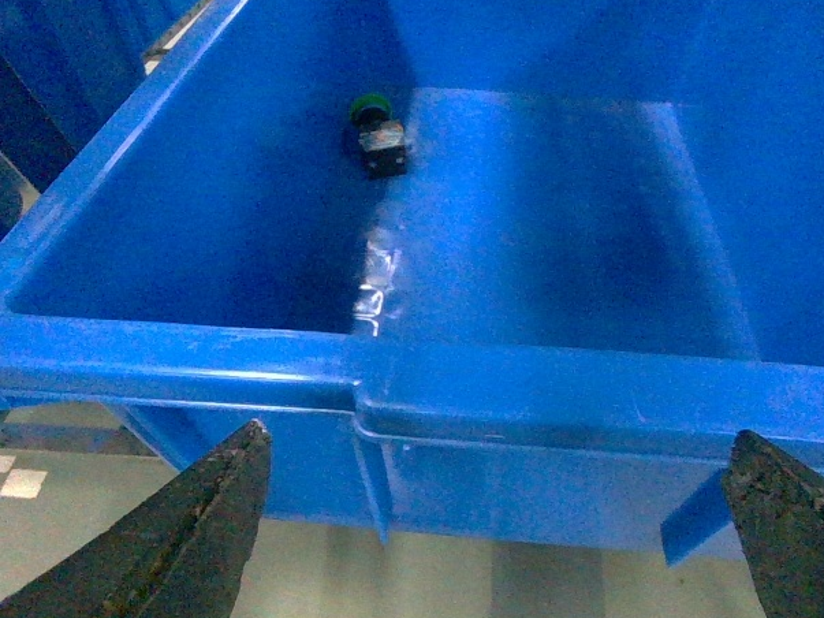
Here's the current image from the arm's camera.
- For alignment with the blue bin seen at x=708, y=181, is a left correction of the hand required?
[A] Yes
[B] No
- B
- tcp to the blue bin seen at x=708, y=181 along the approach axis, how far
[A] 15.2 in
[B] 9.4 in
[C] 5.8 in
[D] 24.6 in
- A
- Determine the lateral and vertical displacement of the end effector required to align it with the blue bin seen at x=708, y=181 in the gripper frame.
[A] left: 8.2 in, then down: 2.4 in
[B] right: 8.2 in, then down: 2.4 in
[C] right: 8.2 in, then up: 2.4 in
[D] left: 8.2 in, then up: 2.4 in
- B
